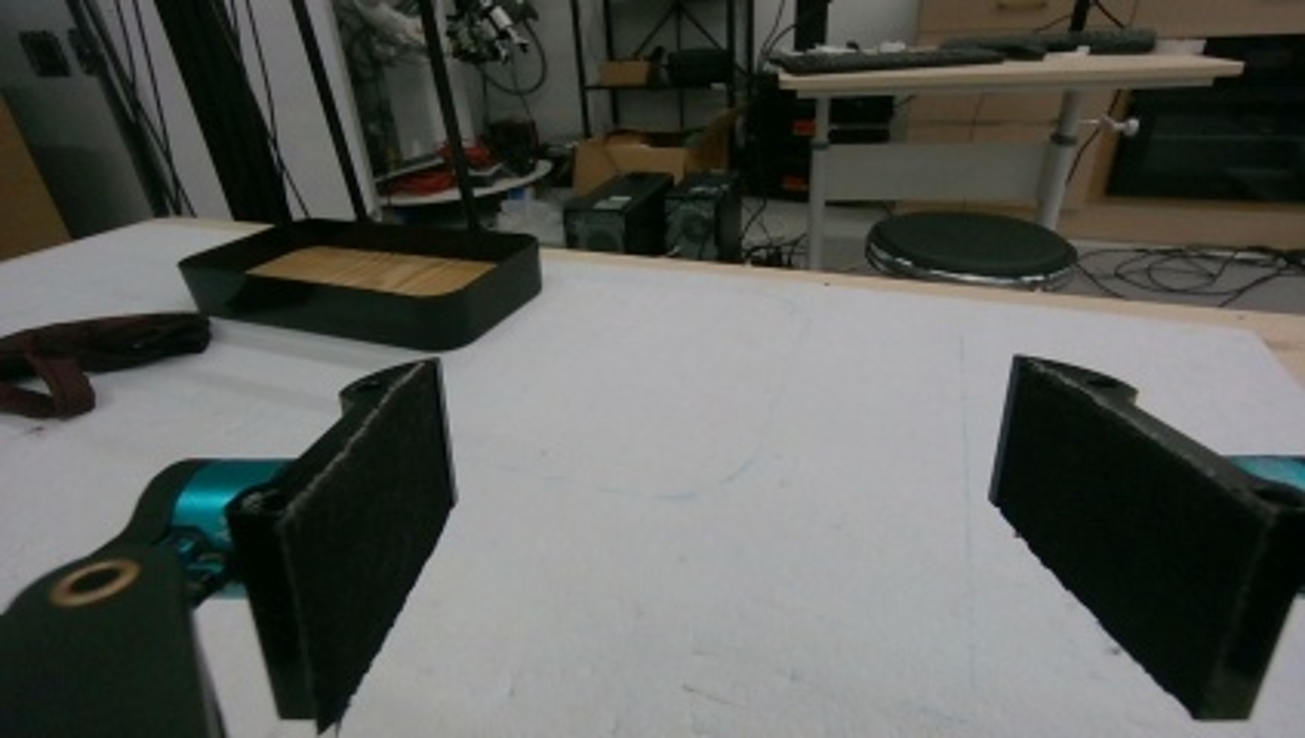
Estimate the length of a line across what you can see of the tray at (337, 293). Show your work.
True span ≈ 20.0 cm
Edges: (179, 266), (535, 297)
Apparent span = √((535 − 179)² + (297 − 266)²) = 357 px
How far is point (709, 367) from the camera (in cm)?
30.4
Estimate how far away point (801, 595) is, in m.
0.187
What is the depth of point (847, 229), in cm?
252.3
